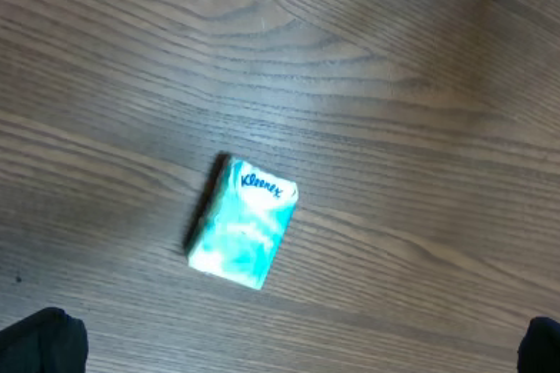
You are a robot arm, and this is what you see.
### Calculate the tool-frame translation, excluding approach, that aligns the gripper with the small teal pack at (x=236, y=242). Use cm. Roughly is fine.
Left by 4cm, then down by 10cm.

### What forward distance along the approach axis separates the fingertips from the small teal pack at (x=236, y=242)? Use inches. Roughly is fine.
7in.

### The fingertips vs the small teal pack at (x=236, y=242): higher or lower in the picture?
Lower.

